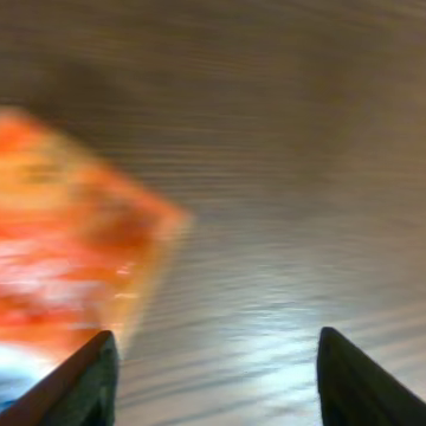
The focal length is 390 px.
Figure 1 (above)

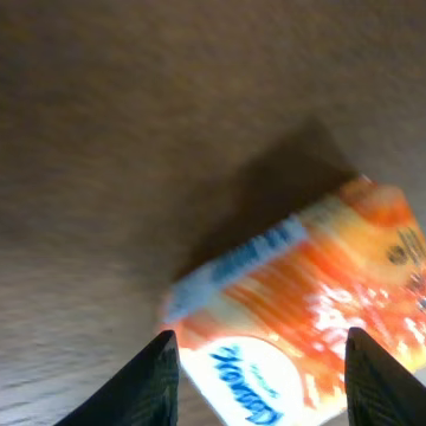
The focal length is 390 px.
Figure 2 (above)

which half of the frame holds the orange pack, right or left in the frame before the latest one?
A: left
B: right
A
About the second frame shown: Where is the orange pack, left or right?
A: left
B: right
B
